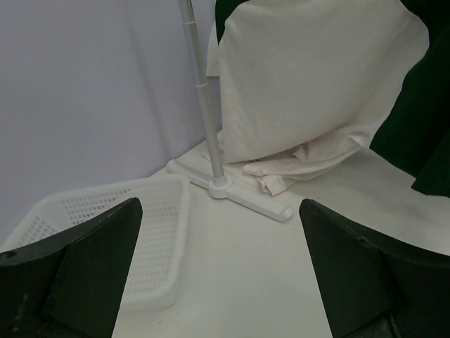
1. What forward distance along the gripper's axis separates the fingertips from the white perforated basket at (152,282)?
about 8.5 centimeters
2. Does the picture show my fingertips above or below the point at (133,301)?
above
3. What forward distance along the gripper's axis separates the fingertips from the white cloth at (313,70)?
about 36.9 centimeters
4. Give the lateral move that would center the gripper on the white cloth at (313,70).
right by 15.4 centimeters
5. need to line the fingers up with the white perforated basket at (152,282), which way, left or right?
left
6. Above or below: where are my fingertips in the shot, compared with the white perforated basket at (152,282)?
above
